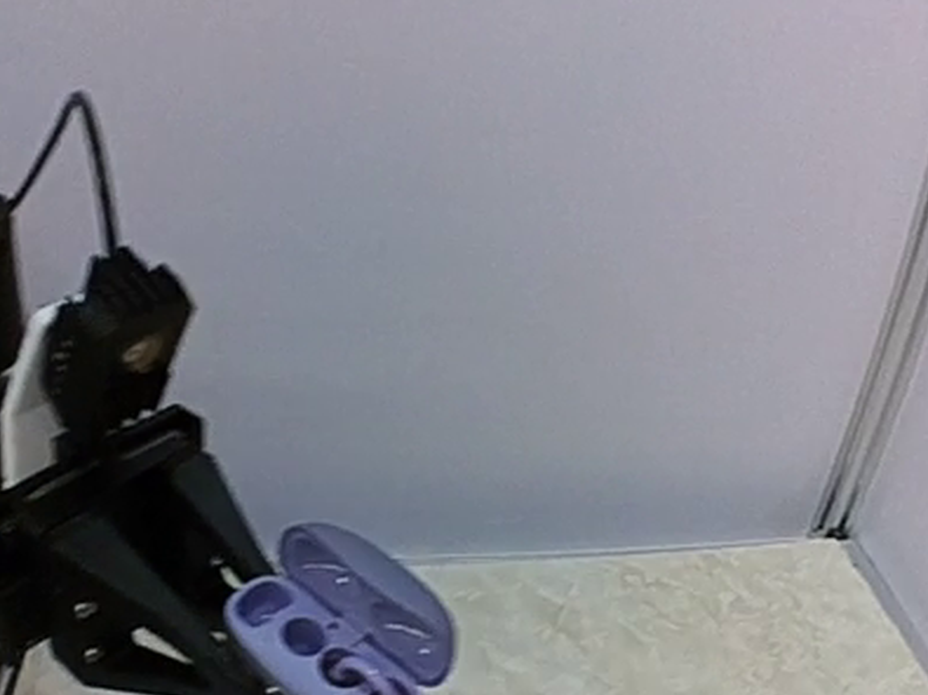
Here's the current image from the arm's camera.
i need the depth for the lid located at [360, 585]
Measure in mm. 211 millimeters
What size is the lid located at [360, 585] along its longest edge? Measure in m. 0.058 meters
